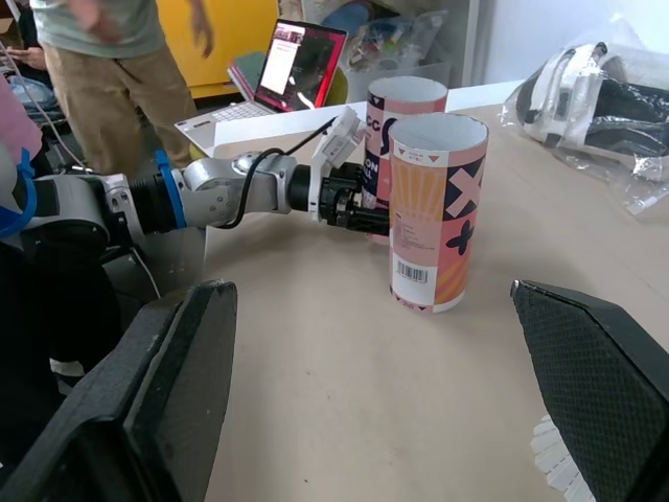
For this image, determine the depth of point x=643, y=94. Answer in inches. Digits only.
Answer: 19.0
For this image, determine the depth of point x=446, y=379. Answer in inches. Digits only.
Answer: 11.5
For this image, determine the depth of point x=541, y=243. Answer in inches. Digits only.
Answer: 16.2
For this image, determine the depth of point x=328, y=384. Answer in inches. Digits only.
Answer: 11.5
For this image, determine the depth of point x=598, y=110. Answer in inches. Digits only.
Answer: 20.0
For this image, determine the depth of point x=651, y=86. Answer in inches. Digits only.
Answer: 19.6
